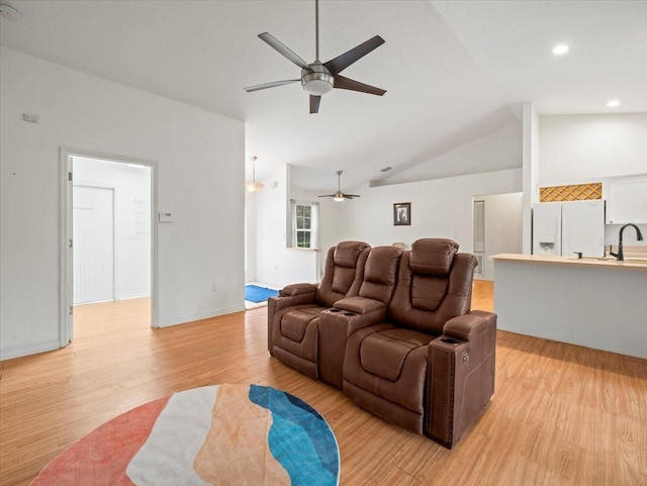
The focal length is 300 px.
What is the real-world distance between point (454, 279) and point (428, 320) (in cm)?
38

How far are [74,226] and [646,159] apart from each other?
9519 millimetres

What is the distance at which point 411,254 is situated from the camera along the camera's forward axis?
2.56 m

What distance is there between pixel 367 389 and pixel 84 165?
5776 millimetres

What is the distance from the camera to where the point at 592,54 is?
3412 millimetres

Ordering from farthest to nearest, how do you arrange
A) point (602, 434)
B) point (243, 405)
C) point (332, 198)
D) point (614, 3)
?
point (332, 198) > point (614, 3) > point (602, 434) > point (243, 405)

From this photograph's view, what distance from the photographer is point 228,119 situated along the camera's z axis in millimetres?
4562

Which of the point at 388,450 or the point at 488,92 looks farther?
the point at 488,92

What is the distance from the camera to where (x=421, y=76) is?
4301mm

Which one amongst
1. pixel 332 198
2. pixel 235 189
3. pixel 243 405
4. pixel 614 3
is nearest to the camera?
pixel 243 405

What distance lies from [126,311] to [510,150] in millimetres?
8432

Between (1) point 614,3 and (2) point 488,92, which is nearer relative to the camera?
(1) point 614,3

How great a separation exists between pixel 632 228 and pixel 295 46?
5.88 m

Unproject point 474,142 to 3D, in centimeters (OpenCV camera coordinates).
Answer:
(380, -252, 752)

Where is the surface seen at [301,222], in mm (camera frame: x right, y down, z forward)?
(-664, -617, 9125)

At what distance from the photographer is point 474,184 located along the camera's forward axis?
23.6 feet

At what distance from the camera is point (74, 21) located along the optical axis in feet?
8.72

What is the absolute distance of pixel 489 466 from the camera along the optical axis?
162 centimetres

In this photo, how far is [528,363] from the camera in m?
2.91

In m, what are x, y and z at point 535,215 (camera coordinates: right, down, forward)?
(3.70, -0.48, 5.21)

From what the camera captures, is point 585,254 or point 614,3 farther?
point 585,254

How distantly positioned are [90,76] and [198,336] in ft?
10.5

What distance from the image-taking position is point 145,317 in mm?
4395
